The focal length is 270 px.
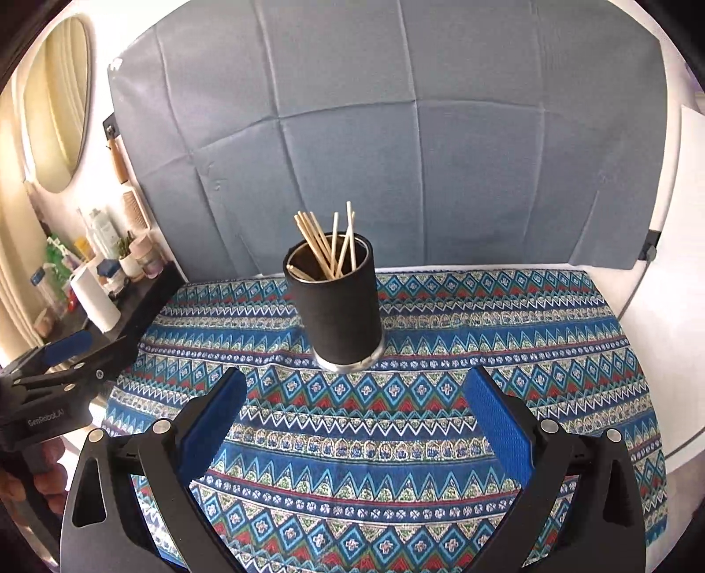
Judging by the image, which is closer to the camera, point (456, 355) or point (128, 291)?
point (456, 355)

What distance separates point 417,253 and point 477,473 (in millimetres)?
390

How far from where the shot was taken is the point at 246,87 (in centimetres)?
31.4

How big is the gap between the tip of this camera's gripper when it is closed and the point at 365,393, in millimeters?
250

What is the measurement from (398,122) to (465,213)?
0.19 m

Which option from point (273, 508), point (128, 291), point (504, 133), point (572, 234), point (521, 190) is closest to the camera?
point (273, 508)

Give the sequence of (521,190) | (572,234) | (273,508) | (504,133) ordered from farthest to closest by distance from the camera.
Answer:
(572,234) → (521,190) → (504,133) → (273,508)

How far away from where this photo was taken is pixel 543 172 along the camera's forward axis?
34.5 centimetres

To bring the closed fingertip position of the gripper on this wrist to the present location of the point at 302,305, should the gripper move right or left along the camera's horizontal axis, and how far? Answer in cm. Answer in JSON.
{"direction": "left", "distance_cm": 6.1}

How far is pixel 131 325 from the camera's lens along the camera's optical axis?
0.46 meters

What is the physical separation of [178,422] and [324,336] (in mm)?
278

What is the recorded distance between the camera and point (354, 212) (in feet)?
1.50

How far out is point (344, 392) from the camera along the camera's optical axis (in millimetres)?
362

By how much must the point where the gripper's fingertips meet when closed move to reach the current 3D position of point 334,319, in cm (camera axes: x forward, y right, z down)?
(19.1, -2.2, -0.6)

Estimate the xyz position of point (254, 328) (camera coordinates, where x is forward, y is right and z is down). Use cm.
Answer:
(47.9, -18.1, 6.5)

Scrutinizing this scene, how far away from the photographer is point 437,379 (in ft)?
1.16

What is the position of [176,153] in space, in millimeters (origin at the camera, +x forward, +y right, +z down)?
(394, -341, -272)

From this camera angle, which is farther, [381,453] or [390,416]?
[390,416]

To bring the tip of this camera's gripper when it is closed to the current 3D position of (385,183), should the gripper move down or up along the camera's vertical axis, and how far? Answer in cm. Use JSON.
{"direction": "up", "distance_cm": 21.5}

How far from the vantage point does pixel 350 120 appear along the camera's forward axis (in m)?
0.35

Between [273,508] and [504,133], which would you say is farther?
[504,133]

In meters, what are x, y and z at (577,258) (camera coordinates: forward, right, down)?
(0.443, 0.499, -0.076)

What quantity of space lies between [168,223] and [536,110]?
0.77 meters

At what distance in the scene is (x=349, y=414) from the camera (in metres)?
0.34

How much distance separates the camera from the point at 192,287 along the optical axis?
60.8cm

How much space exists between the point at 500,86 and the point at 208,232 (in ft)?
2.03

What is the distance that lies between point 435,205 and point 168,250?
62.6cm
